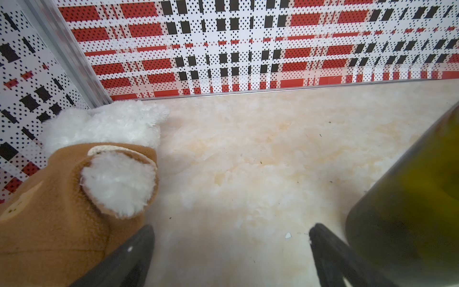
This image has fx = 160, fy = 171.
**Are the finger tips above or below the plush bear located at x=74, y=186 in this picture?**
below

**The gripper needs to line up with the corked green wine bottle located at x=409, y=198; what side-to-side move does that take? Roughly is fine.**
right: 13 cm

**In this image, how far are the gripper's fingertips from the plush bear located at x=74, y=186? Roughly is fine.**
roughly 12 cm

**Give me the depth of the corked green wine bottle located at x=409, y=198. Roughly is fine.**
roughly 11 cm

